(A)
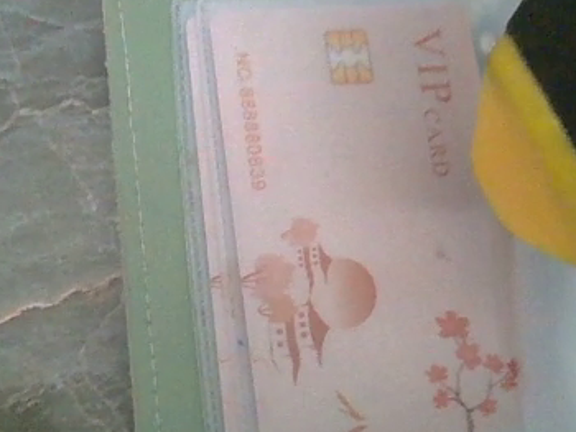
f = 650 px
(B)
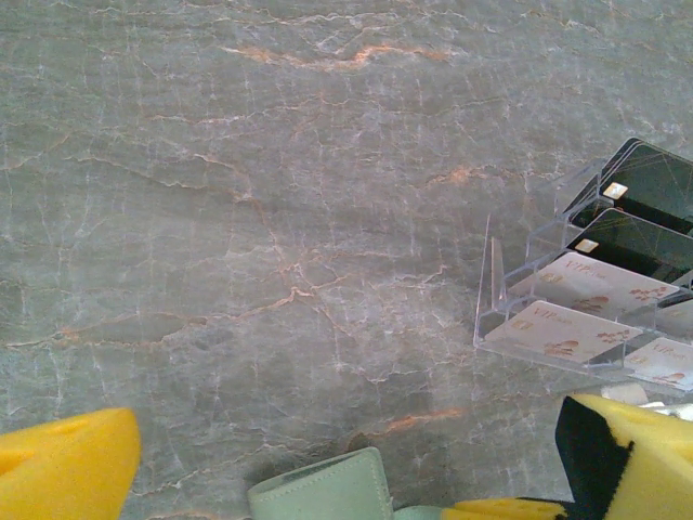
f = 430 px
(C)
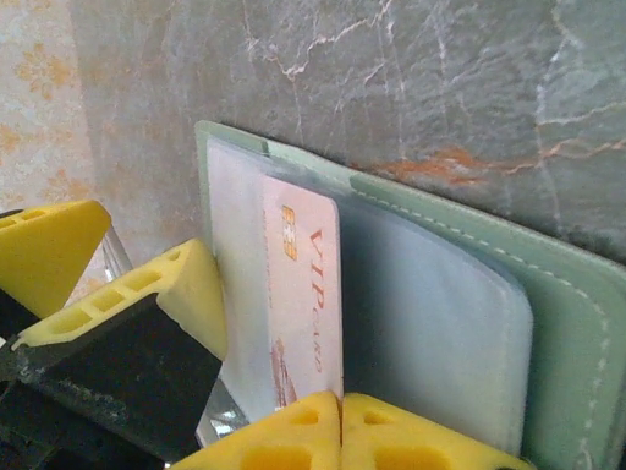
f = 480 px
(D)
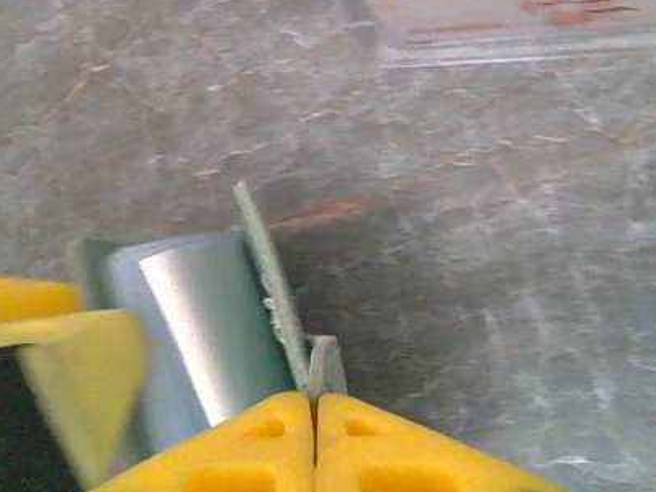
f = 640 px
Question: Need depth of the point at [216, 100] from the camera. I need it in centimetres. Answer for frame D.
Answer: 23.2 cm, roughly.

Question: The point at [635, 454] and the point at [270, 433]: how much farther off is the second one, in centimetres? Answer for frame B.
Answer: It's 17.5 cm farther away.

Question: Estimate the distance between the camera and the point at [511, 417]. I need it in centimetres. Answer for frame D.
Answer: Approximately 19.2 cm.

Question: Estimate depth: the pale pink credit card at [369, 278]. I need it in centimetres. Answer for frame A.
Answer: Depth: 12.2 cm.

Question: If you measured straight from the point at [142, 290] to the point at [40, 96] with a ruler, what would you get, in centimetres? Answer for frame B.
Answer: Looks like 12.6 cm.

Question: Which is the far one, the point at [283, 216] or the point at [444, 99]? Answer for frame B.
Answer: Farther: the point at [444, 99]

